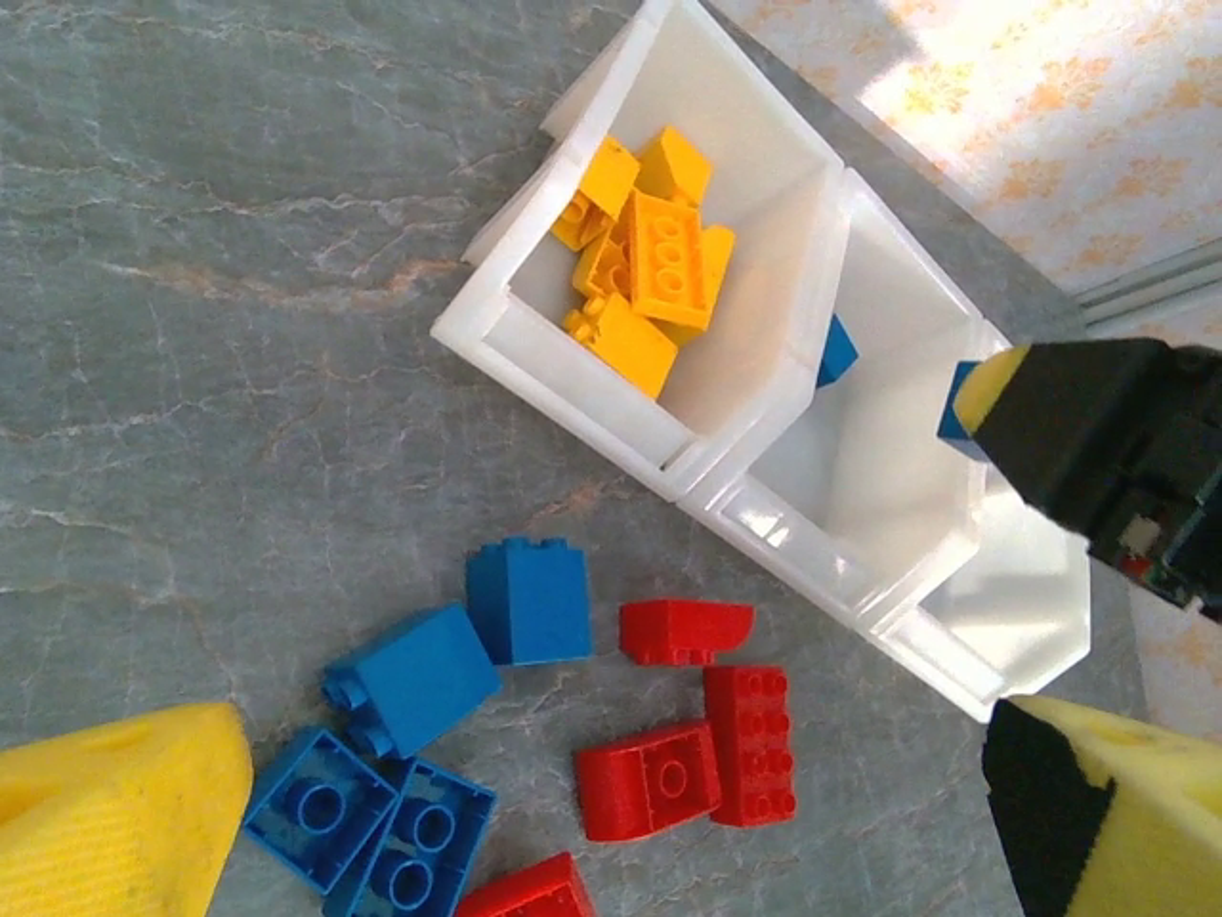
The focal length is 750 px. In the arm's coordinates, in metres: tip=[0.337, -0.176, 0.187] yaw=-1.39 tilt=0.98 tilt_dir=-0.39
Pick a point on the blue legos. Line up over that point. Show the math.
Blue legos: at (411, 679)
Going straight down, the gripper lands at: (253, 723)
Gap right in the image: about 0.035 m
Gap up in the image: about 0.012 m
Image right, in the arm's axes = (cos(yaw), sin(yaw)) = (cos(-1.39), sin(-1.39)) = (0.180, -0.984)
Image up, in the arm's axes = (-sin(yaw), cos(yaw)) = (0.984, 0.180)
Move = gap right * image right + gap up * image up = 0.035 * (0.180, -0.984) + 0.012 * (0.984, 0.180) = (0.018, -0.032) m
Target = tip + move = (0.337, -0.176) + (0.018, -0.032) = (0.355, -0.208) m
Length of the move = sqrt(0.018^2 + (-0.032)^2) = 0.037 m
Lined up before the move (within 0.02 m)? 0.037 >= 0.02, so no
